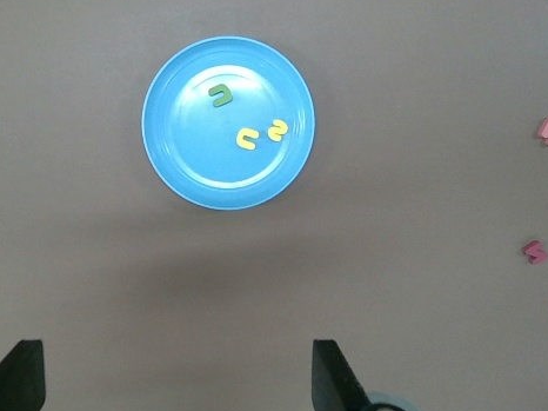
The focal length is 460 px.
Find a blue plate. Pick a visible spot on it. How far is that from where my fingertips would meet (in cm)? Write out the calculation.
Where the fingertips would meet: at (179, 349), depth ≈ 16.4 cm
Blue plate: at (229, 110), depth ≈ 53.4 cm
Forward = object depth - fingertip depth = 53.4 - 16.4 = 37.0 cm
Right of the fingertips ≈ 3.6 cm
Down from the fingertips ≈ -14.1 cm
Total distance = √(forward² + right² + down²) = √(37.0² + 3.6² + (-14.1)²) = 39.8 cm
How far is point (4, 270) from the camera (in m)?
0.57
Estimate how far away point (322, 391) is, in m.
0.14
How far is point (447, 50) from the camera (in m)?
0.53
